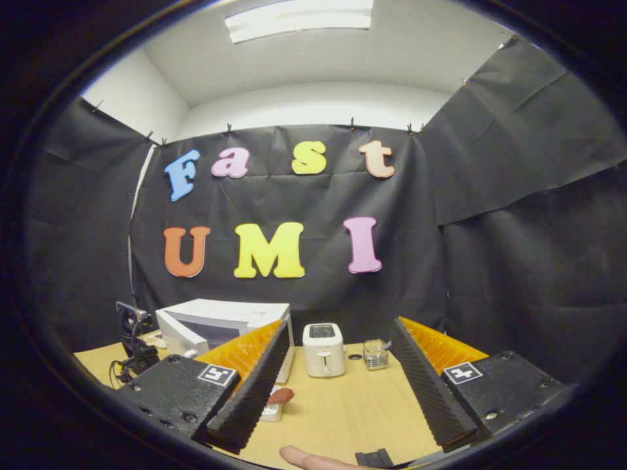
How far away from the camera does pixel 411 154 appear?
3.569 feet

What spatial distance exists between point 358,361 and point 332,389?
0.687 ft

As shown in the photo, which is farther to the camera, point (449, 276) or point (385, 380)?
point (449, 276)

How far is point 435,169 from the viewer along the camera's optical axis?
98.5cm

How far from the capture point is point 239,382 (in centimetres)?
6.7

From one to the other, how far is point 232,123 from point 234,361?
164.6 centimetres

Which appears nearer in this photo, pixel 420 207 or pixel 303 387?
pixel 303 387

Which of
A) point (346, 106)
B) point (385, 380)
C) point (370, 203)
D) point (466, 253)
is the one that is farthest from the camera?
point (346, 106)

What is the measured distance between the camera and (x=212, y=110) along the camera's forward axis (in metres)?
1.44

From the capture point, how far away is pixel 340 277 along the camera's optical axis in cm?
98.2

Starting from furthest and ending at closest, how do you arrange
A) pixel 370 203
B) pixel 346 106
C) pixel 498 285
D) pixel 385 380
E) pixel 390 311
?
pixel 346 106 → pixel 370 203 → pixel 390 311 → pixel 498 285 → pixel 385 380

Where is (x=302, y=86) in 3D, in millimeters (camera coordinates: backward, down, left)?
(-1480, -1569, 142)

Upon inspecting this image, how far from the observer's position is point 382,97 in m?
1.38

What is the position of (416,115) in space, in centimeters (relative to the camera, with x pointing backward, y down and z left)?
(-129.6, -113.1, -81.2)

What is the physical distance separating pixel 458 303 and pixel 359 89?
2.03 meters

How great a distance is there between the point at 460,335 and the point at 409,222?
2.364 ft

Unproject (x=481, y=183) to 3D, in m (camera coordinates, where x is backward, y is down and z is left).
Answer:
(-0.651, -0.260, -0.706)

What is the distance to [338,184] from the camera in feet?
3.62

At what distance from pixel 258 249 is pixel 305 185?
17.99 inches

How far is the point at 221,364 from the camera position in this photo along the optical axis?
0.08 m

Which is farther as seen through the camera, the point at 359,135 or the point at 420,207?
the point at 359,135

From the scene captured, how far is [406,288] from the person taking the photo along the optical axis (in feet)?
3.09

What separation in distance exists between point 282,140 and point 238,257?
0.84 m
